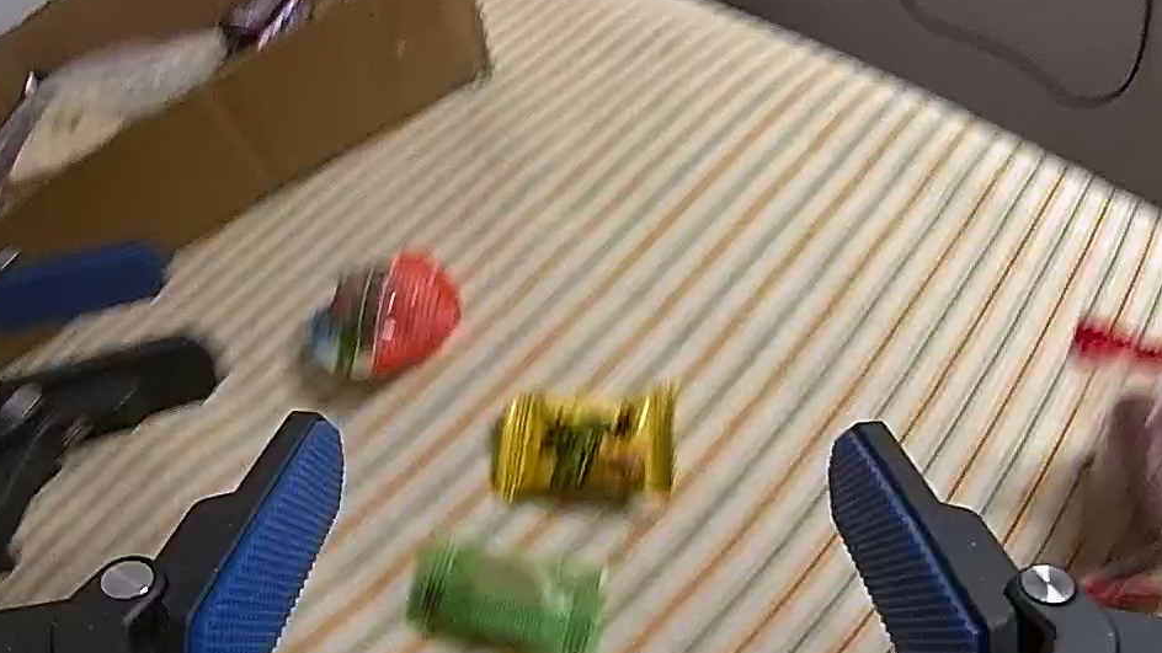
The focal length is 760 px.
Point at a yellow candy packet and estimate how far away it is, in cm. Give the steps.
Location: (584, 445)
Opposite edges: (582, 396), (582, 504)
Size in pixels = 504 - 396 = 108 px
Physical size ≈ 2.8 cm
Depth = focal length · physical size / size in pixels = 760 · 2.8 / 108 = 19.7 cm
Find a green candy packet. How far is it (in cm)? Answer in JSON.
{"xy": [507, 603], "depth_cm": 16.0}
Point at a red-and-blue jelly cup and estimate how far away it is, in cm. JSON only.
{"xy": [387, 316], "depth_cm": 20.8}
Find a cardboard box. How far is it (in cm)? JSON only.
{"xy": [329, 117], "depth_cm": 25.9}
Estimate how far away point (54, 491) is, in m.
0.195
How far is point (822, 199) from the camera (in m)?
0.227
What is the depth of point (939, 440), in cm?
17.2
